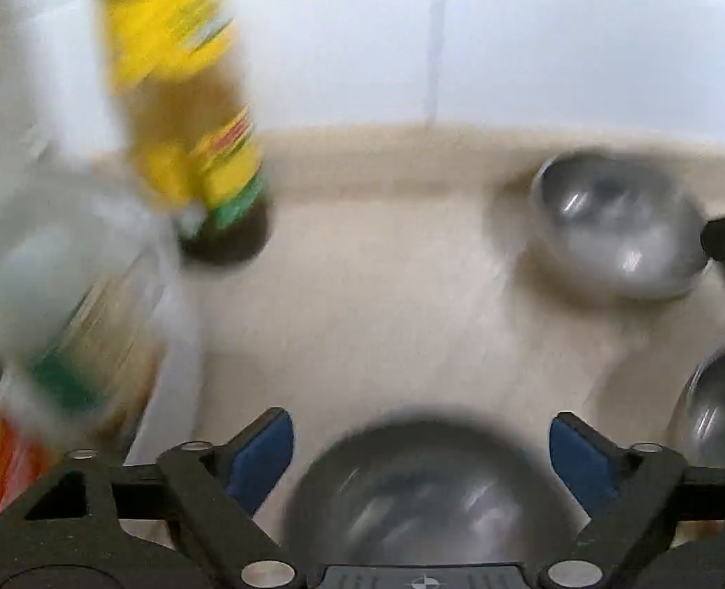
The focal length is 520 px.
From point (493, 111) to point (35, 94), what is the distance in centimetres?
31.8

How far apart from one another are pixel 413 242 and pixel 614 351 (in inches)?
5.56

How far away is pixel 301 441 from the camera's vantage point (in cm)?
25.5

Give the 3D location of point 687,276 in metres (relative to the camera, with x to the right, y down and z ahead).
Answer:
(0.178, -0.010, 0.247)

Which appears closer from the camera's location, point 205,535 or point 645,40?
point 205,535

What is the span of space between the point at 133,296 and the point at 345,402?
0.408 ft

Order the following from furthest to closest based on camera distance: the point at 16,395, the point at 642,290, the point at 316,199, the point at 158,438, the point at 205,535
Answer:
1. the point at 316,199
2. the point at 642,290
3. the point at 158,438
4. the point at 16,395
5. the point at 205,535

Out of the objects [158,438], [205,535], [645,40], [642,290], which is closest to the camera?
[205,535]

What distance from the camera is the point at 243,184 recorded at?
0.915 ft

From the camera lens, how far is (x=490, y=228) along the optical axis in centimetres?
33.3

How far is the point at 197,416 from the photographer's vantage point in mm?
265

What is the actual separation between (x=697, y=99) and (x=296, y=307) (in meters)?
0.312

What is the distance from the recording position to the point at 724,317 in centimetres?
28.1

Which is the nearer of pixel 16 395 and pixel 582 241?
pixel 16 395

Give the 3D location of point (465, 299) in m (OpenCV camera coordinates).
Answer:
(0.060, 0.003, 0.301)

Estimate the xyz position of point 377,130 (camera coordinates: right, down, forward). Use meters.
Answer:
(0.008, -0.108, 0.332)

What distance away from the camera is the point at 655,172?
11.32 inches

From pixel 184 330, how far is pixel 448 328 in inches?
5.64

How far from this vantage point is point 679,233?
0.913ft

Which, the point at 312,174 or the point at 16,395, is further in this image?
the point at 312,174

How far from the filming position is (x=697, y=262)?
25.6 centimetres

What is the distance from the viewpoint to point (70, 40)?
0.869 ft

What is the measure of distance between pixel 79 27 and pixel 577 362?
14.29 inches
